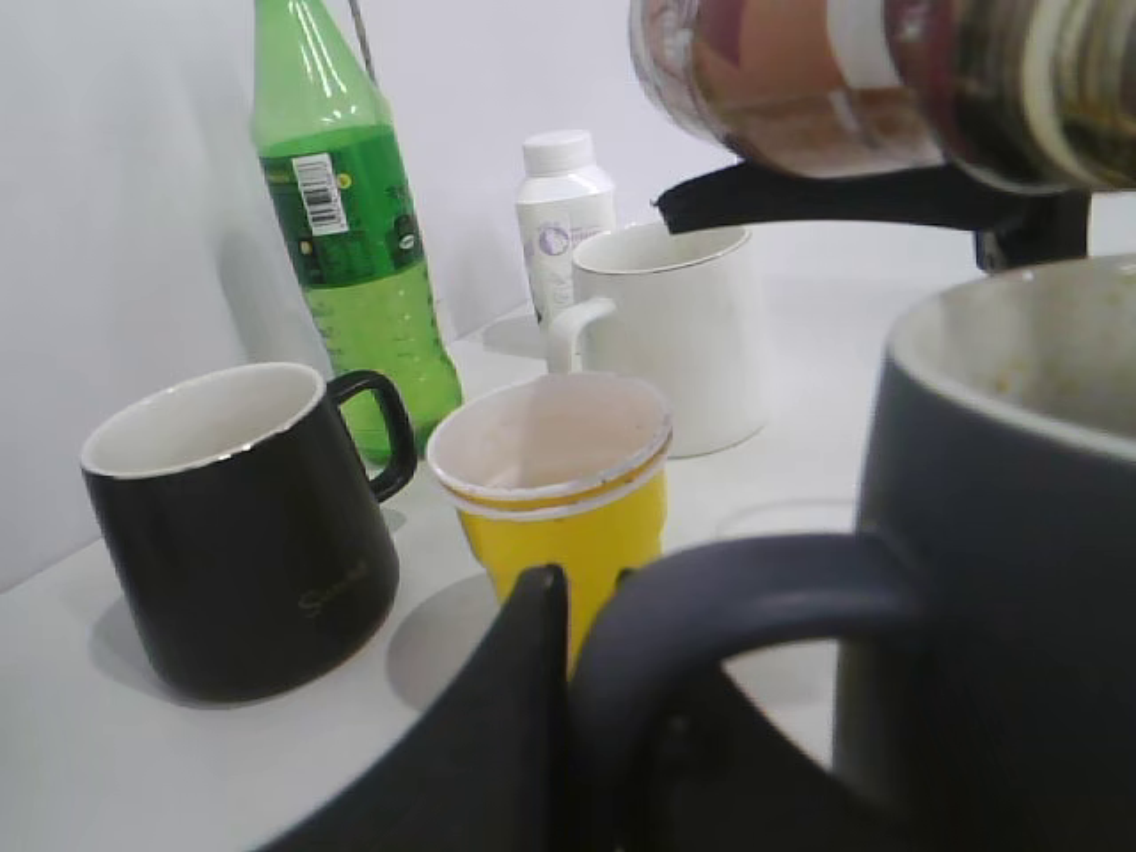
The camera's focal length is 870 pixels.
If this photo were mirrored horizontally, which would appear on the right, the black mug at pixel (229, 522) or the white pill bottle at pixel (563, 215)?
The black mug
Assuming identical actual sizes, which would cover fewer pixels: the white pill bottle at pixel (563, 215) or the yellow cup at pixel (560, 489)?
The white pill bottle
If a tracker's offset is estimated x minus true x (rightward positive), and it put the estimate on the green bottle at pixel (347, 215) when the truth was the white pill bottle at pixel (563, 215), is the offset positive or negative?
Negative
Splitting the photo down the middle, which half would be wrong to throw away if the black mug at pixel (229, 522) is needed, right or left?
Left
Measuring x from the photo's centre, increasing to the left, is the green bottle at pixel (347, 215)'s horizontal error negative or positive?
Positive
